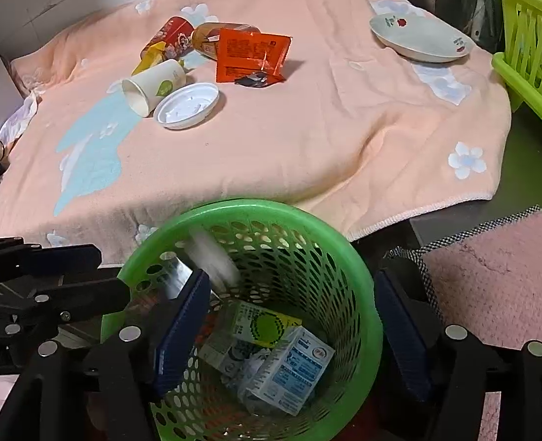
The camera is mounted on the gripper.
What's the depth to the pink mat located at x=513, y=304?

Around 178 millimeters.

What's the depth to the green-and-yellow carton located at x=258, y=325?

Around 392 millimeters.

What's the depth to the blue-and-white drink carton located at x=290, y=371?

Around 346 millimeters.

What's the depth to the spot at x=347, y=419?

Around 194 millimeters.

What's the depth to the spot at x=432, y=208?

Around 242 millimeters.

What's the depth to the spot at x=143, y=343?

Around 77 millimeters.

